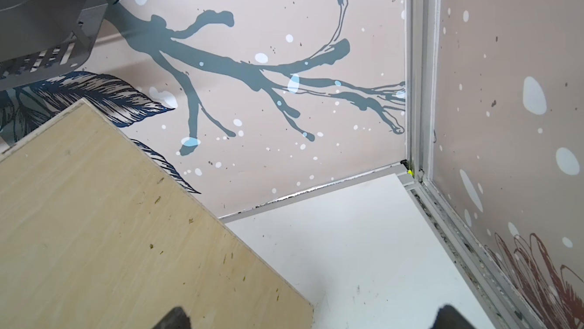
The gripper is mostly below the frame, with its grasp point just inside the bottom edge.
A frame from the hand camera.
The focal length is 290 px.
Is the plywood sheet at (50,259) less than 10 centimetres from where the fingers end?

No

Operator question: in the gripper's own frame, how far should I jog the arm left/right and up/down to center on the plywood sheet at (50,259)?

Left by 14.9 centimetres and down by 3.6 centimetres

